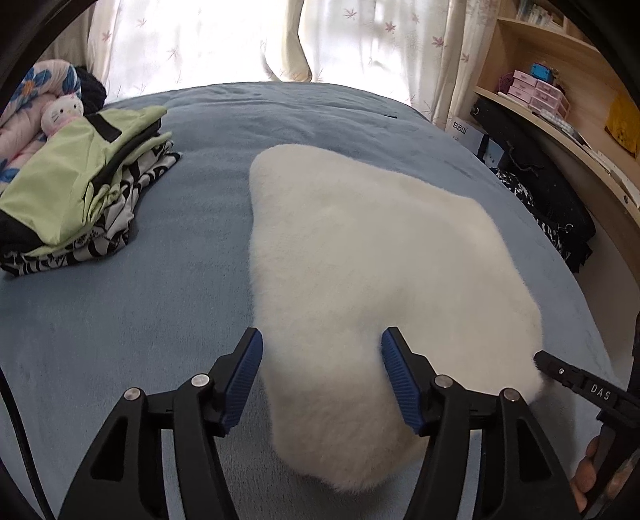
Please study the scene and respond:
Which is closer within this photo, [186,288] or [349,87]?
[186,288]

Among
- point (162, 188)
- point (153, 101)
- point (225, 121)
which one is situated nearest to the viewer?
point (162, 188)

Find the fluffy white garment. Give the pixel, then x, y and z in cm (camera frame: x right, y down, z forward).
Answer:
(372, 280), at (3.1, 0.5, 13.8)

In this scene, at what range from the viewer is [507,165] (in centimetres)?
73.2

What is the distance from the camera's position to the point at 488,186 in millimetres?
457

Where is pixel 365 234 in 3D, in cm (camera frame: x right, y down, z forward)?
(3.2, -2.6, 16.8)

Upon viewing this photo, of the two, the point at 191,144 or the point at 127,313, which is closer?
the point at 127,313

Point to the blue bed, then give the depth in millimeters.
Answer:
(120, 320), 162 millimeters

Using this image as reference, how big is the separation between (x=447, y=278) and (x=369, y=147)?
14.90 inches

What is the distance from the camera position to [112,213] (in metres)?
0.198

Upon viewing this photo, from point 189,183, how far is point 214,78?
917 millimetres

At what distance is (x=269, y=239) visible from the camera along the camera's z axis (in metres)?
0.161

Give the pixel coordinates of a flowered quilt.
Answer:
[24, 120]

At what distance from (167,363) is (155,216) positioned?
0.618 ft

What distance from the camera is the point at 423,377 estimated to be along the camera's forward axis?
0.251ft

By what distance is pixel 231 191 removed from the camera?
28.8 centimetres

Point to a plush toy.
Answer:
(61, 111)

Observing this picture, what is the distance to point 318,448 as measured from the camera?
0.088 metres

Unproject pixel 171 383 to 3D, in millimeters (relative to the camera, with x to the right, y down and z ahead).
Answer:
(-107, 81, 142)

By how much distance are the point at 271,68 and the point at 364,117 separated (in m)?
0.591

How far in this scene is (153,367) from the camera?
14.6 centimetres
